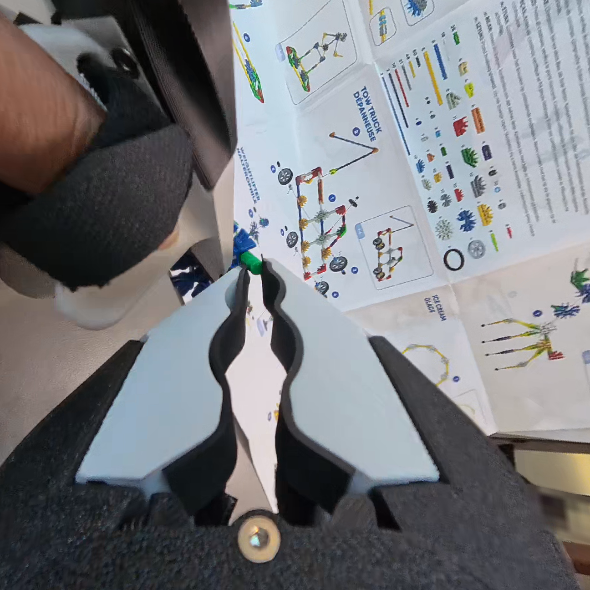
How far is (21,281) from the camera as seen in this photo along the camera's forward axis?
0.095 metres

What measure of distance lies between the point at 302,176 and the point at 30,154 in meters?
0.314

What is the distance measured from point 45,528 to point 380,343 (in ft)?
0.259

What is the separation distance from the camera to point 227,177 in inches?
3.92

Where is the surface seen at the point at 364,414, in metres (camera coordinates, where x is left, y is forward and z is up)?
(-0.014, 0.076, -0.025)

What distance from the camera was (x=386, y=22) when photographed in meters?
0.276

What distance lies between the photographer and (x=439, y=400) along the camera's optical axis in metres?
0.082

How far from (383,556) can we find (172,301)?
0.568 feet

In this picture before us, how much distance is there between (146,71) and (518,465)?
5209 millimetres

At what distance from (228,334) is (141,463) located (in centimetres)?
4.3

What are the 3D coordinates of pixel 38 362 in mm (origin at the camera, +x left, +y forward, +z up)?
(98, 128, -26)

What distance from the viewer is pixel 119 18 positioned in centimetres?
5.9

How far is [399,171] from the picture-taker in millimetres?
316

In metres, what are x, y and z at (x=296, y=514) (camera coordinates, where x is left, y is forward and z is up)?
(0.001, 0.248, -0.150)

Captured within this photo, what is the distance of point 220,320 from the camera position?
0.327 feet

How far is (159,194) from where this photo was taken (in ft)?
0.211

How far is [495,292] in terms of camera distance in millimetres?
338
